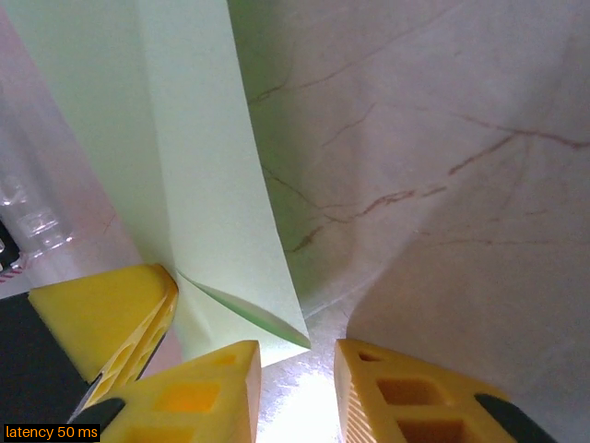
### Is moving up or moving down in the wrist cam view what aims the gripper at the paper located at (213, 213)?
Up.

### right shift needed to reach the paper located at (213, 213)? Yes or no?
No.

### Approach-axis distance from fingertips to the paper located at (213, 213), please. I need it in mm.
23 millimetres.

